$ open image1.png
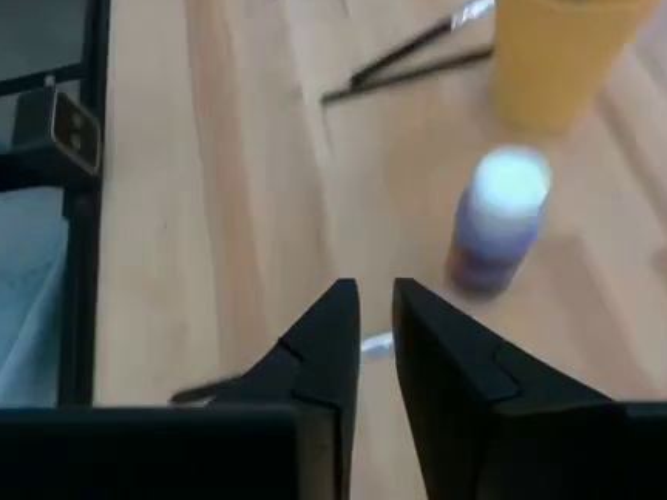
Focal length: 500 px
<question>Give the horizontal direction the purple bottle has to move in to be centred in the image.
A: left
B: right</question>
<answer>A</answer>
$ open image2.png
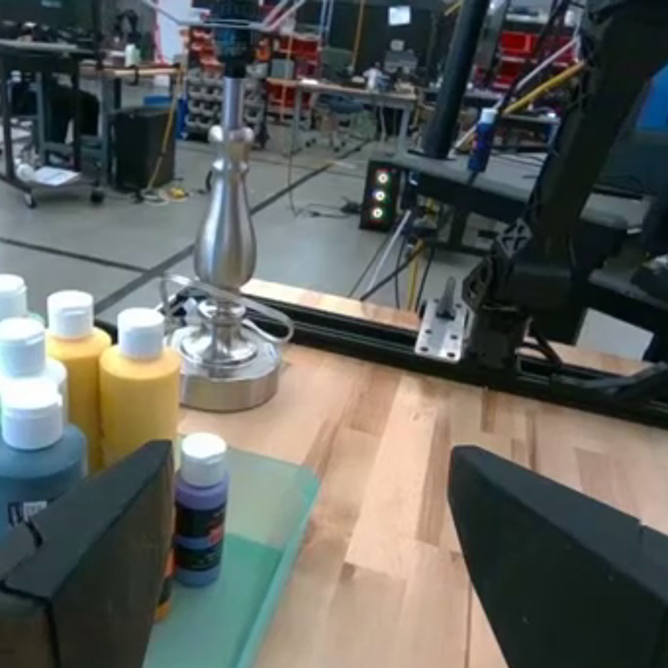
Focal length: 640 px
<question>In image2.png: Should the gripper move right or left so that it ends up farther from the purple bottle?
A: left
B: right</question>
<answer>B</answer>
